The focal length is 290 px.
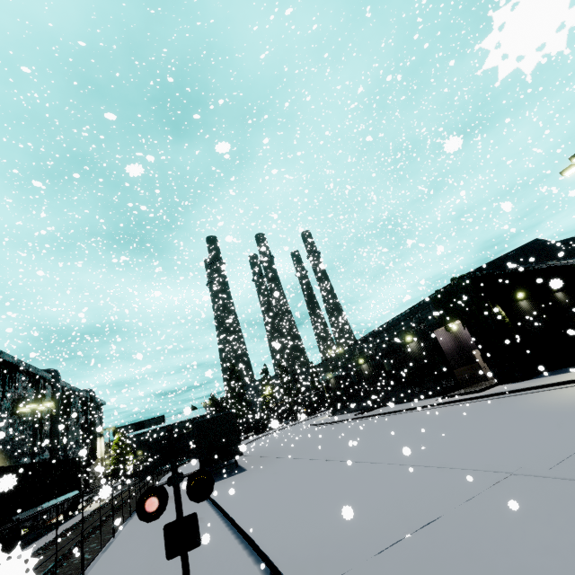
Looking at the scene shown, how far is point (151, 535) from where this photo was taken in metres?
11.1

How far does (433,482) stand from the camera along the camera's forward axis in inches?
277

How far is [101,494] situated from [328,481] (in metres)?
8.47

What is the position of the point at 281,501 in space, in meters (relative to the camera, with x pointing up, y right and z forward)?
(-6.94, -0.19, 9.31)

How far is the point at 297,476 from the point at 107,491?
10375 mm

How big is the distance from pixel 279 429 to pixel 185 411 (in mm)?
57127

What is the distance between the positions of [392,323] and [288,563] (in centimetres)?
2654

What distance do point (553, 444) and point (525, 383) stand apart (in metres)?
12.6

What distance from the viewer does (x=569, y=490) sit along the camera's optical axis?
486cm

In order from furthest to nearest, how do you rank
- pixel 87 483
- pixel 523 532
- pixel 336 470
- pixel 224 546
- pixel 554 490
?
pixel 87 483, pixel 336 470, pixel 224 546, pixel 554 490, pixel 523 532

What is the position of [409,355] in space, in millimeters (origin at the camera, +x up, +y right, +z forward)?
(-6592, 11830, 27938)

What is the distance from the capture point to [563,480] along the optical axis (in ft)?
17.3

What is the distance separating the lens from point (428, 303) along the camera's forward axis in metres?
25.1

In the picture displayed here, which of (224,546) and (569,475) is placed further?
(224,546)

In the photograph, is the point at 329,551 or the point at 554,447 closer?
the point at 329,551

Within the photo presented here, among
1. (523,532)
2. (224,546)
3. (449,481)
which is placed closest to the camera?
(523,532)

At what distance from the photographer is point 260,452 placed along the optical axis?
28.5 meters

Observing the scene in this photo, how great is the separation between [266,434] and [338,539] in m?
52.5

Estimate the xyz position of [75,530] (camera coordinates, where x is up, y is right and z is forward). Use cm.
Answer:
(-1342, -1168, 1588)

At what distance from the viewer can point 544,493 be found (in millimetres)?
5031

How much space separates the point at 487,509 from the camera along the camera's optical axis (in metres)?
5.09

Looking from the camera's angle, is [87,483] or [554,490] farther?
[87,483]

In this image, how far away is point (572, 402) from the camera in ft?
37.0
